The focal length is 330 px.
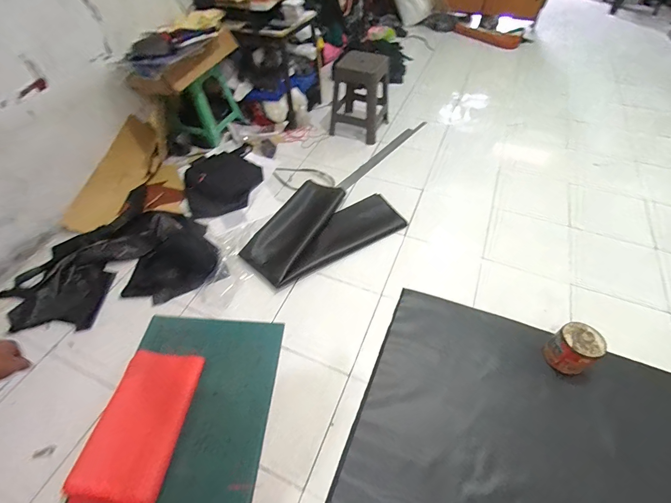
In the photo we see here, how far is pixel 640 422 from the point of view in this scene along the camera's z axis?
1.17 m

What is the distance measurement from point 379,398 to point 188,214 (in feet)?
4.91

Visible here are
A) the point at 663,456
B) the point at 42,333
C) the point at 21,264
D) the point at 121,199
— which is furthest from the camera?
the point at 121,199

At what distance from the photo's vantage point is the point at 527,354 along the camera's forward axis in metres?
1.34

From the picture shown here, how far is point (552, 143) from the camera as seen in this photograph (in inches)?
90.31

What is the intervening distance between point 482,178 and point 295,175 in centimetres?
125.2

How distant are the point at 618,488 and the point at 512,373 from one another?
0.44 metres

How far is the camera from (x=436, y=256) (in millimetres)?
1681

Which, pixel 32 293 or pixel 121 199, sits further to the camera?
pixel 121 199

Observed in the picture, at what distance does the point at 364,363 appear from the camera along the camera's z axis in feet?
4.37

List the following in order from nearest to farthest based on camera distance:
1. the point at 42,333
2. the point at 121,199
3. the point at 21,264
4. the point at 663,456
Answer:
1. the point at 663,456
2. the point at 42,333
3. the point at 21,264
4. the point at 121,199

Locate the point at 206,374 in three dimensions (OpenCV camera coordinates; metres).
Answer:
(-0.509, 0.488, 1.300)

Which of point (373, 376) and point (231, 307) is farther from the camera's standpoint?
point (231, 307)

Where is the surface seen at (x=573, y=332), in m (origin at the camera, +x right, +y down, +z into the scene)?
(0.886, 0.302, 1.221)

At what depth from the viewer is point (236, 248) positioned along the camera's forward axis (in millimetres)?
1685

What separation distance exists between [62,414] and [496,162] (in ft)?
9.24

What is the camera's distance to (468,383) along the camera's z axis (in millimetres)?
1281

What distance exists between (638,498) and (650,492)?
4.6cm

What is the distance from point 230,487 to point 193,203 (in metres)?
1.46

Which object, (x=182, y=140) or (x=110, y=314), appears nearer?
(x=110, y=314)

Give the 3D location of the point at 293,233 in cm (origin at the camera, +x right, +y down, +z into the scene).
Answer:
(-22.2, -9.6, 174.5)

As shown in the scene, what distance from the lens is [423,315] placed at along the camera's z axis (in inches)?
57.93

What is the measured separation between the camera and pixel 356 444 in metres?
1.14
